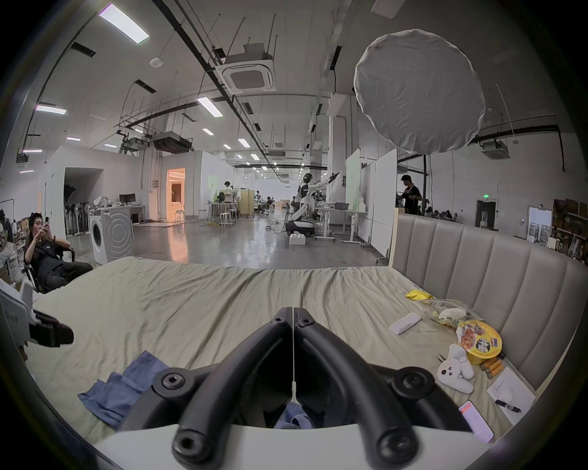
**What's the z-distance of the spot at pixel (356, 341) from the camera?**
430 mm.

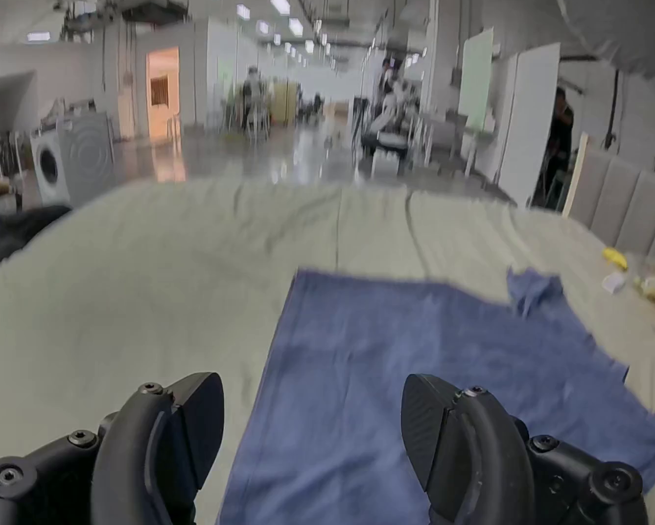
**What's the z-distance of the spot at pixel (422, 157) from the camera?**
3960 mm.

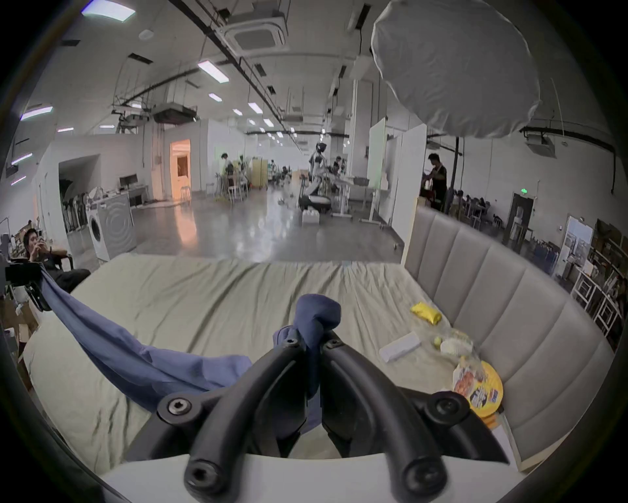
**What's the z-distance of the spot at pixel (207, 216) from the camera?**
3704 mm.

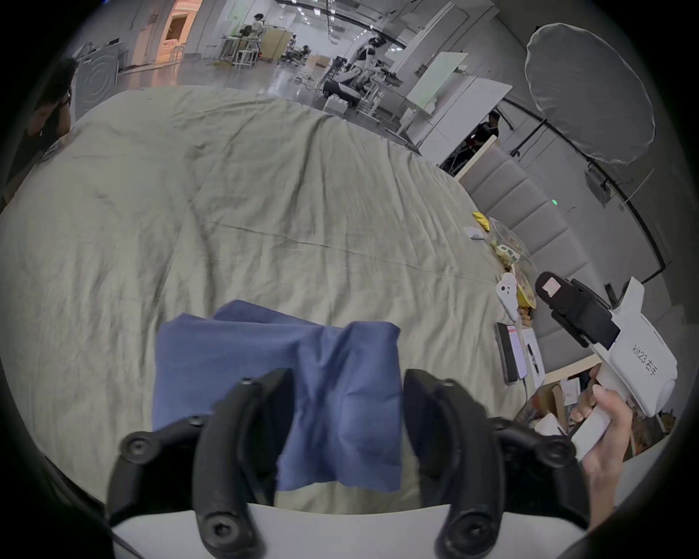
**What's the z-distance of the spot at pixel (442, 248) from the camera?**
486 mm.

